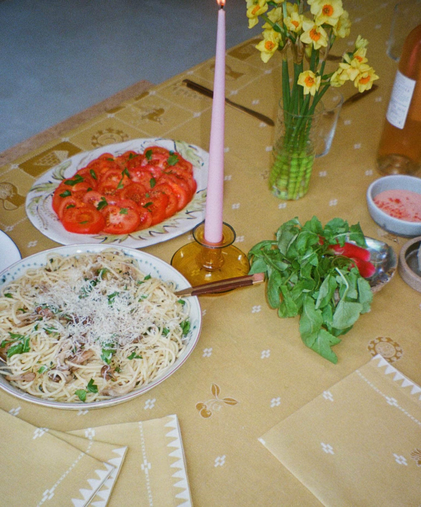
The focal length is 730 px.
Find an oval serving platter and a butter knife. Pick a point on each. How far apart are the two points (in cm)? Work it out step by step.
Oval serving platter: pixel (132, 239), depth ~ 115.2 cm
Butter knife: pixel (227, 101), depth ~ 147.8 cm
Offset in the image plane ~ 32.5 cm
Depth offset = 147.8 - 115.2 = 32.6 cm
Straight-line distance = sqrt(offset in the image plane**2 + depth offset**2) = sqrt(32.5**2 + 32.6**2) = 46.0 cm
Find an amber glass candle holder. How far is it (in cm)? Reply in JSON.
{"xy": [210, 257], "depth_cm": 112.3}
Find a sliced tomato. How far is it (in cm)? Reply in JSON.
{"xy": [82, 219], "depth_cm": 116.5}
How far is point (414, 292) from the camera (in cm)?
110.3
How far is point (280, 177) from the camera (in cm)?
123.9
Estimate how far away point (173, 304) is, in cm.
101.7
